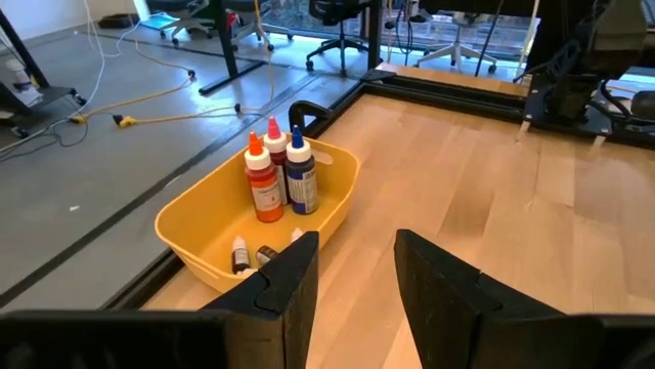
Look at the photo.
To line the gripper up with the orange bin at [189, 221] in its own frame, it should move 166 millimeters left and 105 millimeters down.
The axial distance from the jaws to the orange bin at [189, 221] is 232 millimeters.
